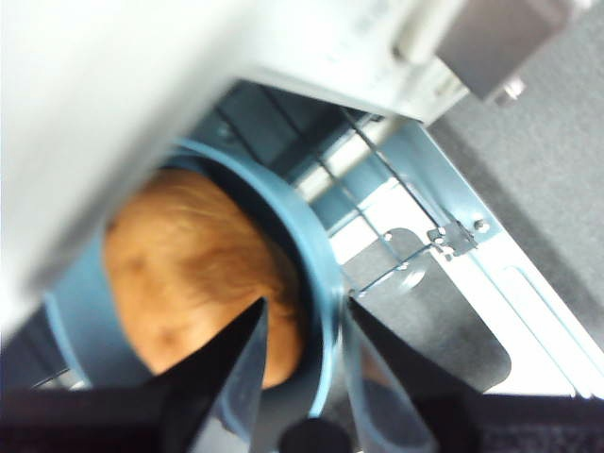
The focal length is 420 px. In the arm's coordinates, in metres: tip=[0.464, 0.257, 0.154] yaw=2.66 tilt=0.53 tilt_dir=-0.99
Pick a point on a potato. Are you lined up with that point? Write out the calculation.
Potato: pixel (193, 273)
Where the gripper would land: (334, 291)
Offset right in the picture ~ -0.033 m
Offset up in the picture ~ 0.011 m
Picture right, in the arm's axes = (cos(yaw), sin(yaw)) = (cos(2.66), sin(2.66)) = (-0.886, 0.463)
Picture up, in the arm's axes = (-sin(yaw), cos(yaw)) = (-0.463, -0.886)
Move = offset right * picture right + offset up * picture up = -0.033 * (-0.886, 0.463) + 0.011 * (-0.463, -0.886) = (0.024, -0.025) m
Goal = tip + move = (0.464, 0.257) + (0.024, -0.025) = (0.488, 0.232) m
Length of the move = sqrt(0.024**2 + (-0.025)**2) = 0.035 m
Lined up (within 0.02 m)? 0.035 >= 0.02, so no
